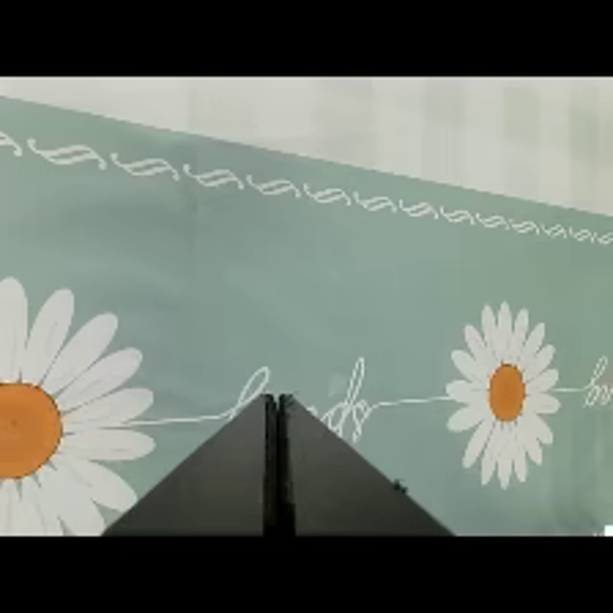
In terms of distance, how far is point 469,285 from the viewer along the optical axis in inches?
16.63

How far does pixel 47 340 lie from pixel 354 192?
186 mm

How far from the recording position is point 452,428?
0.410 m

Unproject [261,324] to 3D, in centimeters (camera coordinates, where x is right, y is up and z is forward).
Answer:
(-1.2, -0.4, 33.2)

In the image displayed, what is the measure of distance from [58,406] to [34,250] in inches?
2.57

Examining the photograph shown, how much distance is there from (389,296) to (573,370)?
0.629 feet

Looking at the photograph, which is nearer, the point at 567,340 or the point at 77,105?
the point at 77,105

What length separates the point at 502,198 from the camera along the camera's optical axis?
1.455 ft

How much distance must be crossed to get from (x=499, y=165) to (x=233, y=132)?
0.207 m

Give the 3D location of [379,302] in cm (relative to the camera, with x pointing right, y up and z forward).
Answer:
(5.3, 0.8, 37.7)

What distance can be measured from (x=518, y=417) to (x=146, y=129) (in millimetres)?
309

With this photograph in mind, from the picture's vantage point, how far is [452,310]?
1.355 ft

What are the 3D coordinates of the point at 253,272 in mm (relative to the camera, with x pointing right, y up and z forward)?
(-16, 23, 330)

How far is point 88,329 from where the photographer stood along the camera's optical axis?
11.09 inches

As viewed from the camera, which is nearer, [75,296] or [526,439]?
[75,296]

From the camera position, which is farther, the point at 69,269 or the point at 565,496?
the point at 565,496

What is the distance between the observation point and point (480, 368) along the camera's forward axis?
427mm

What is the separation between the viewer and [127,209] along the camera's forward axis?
0.293 meters

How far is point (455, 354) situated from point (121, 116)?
24.4 cm

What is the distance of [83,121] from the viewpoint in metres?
0.282

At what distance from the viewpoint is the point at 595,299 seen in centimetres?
50.4
